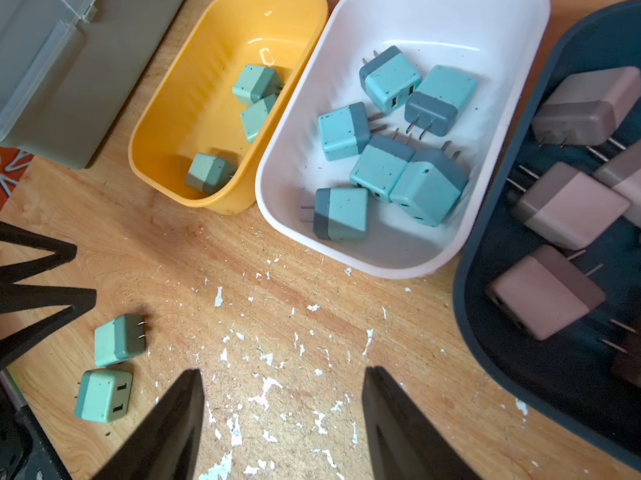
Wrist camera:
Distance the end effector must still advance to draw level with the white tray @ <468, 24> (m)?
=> about 0.231m
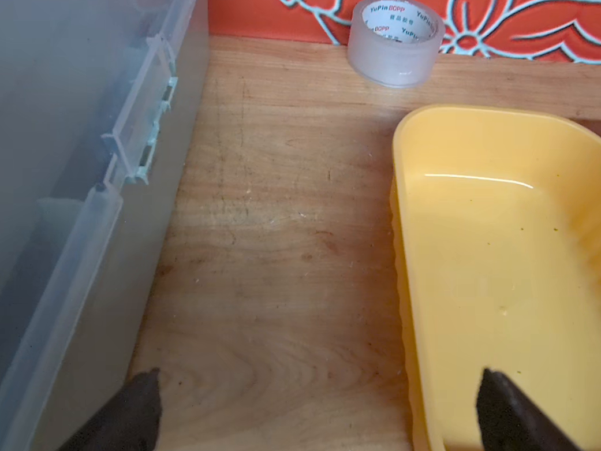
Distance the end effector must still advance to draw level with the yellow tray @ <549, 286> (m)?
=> about 0.147m
